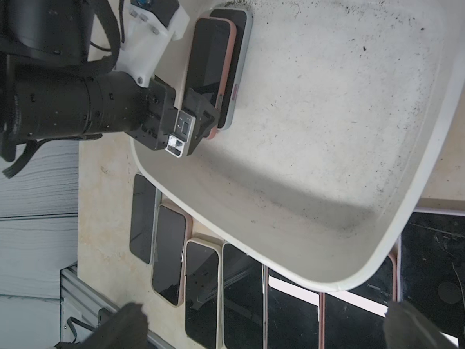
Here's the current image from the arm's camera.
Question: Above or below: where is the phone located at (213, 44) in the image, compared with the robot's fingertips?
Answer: above

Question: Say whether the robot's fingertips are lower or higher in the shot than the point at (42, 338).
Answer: higher

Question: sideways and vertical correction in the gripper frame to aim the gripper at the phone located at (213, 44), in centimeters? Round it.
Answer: 7 centimeters left / 5 centimeters up

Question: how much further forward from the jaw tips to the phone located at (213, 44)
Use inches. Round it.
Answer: 12 inches

